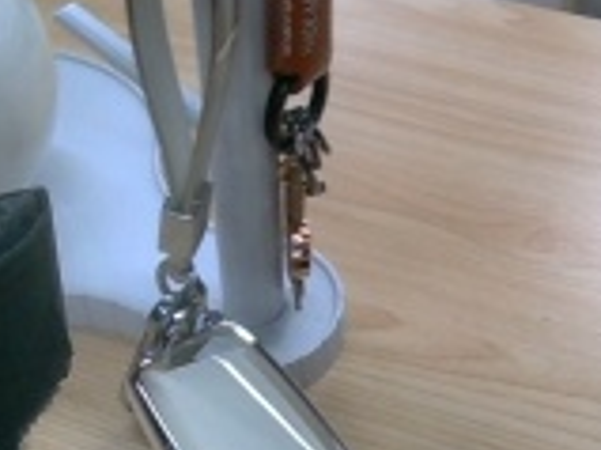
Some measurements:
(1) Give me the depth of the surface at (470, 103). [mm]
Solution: approx. 374 millimeters
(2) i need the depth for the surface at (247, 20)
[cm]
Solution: approx. 19.4 centimeters
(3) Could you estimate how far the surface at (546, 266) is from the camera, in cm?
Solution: approx. 29.7 centimeters
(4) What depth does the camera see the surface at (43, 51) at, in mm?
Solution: approx. 269 millimeters
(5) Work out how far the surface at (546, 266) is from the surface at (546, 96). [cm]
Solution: approx. 11.5 centimeters
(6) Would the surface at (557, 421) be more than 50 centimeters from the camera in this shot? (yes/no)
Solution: no
